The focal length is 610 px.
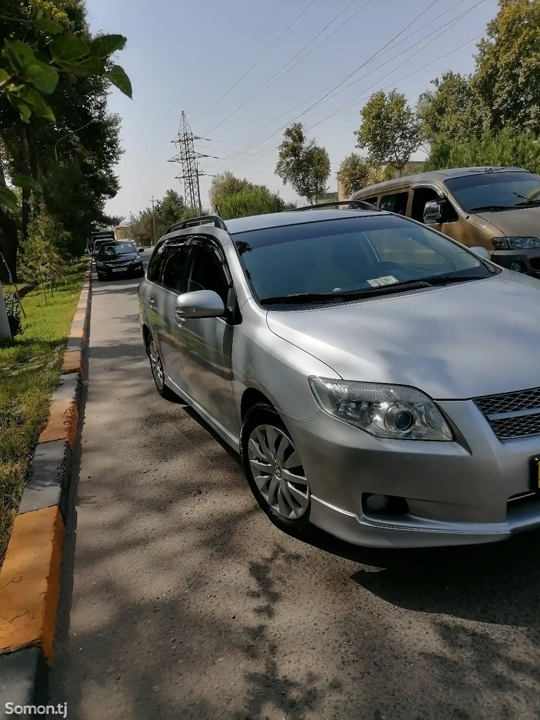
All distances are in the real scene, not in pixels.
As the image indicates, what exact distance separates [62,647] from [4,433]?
2.70m

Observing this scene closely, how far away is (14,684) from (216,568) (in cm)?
106

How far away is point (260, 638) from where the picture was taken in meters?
2.50

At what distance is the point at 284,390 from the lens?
9.34 feet

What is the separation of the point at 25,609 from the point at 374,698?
154cm

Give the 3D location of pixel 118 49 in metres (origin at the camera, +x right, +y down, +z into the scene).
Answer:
(-0.44, -0.89, 1.76)

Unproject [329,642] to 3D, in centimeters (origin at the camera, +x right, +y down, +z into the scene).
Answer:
(23, 112, 242)

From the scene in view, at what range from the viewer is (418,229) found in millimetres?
4422

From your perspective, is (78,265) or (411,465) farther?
(78,265)

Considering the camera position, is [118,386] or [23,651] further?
[118,386]

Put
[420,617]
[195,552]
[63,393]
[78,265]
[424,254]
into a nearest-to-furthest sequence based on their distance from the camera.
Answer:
[420,617]
[195,552]
[424,254]
[63,393]
[78,265]

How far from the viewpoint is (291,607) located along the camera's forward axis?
8.79ft

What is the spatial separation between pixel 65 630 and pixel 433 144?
67.7 ft

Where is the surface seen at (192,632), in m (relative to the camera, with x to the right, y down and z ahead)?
(-0.33, 1.15, 2.58)

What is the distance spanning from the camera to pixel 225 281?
3.80 m

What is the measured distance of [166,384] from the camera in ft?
18.3

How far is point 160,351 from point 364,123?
51276 mm

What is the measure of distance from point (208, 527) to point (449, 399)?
1710 millimetres

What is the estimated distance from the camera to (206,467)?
171 inches

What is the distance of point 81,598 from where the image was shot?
294 cm

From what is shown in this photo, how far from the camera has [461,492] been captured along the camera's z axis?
2.39 m

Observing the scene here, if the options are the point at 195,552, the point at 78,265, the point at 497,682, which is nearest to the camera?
the point at 497,682
